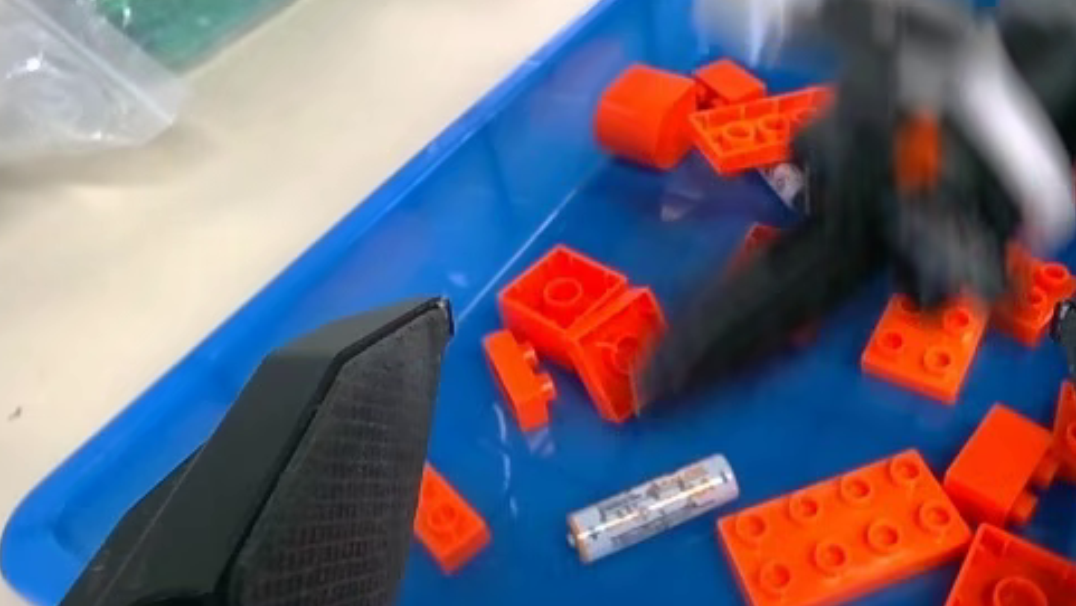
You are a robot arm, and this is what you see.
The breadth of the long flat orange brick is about 3.0 centimetres.
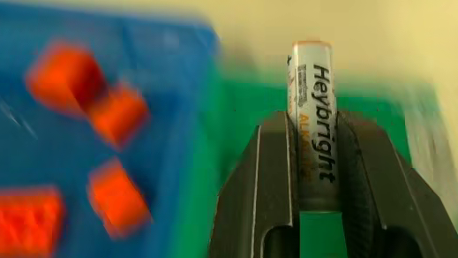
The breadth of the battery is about 1.0 centimetres.
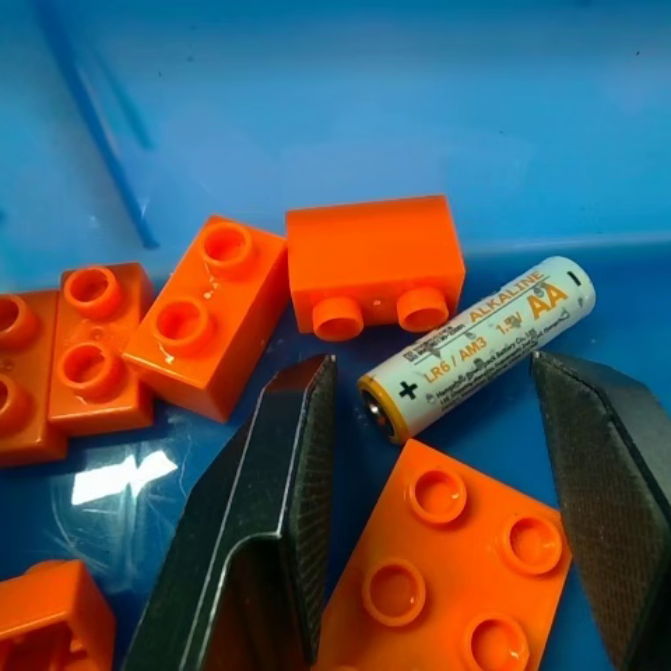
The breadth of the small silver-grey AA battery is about 1.3 centimetres.
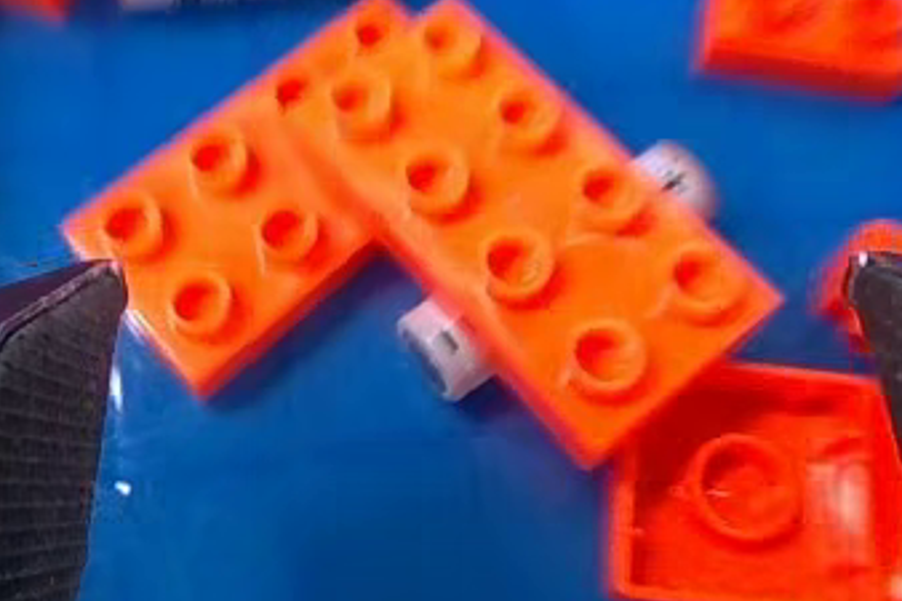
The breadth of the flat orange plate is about 3.4 centimetres.
